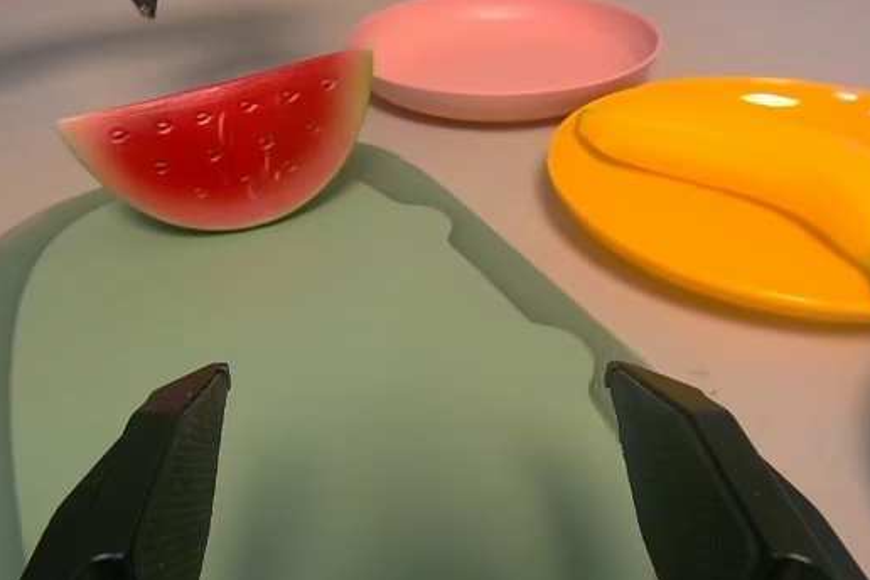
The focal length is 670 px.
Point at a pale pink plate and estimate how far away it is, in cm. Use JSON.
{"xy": [479, 56], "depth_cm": 39.5}
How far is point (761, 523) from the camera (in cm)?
8.0
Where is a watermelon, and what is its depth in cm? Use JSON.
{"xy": [231, 154], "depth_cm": 25.5}
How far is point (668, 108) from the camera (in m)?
0.296
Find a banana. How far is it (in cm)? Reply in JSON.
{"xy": [838, 186], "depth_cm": 24.1}
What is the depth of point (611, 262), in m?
0.250
